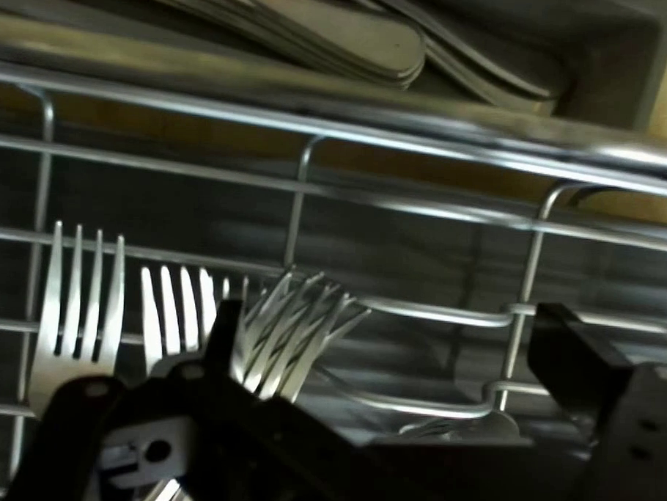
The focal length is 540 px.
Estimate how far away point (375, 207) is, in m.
0.209
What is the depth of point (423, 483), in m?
0.085
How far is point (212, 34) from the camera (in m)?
0.219
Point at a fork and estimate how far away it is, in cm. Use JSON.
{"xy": [66, 361], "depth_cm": 18.9}
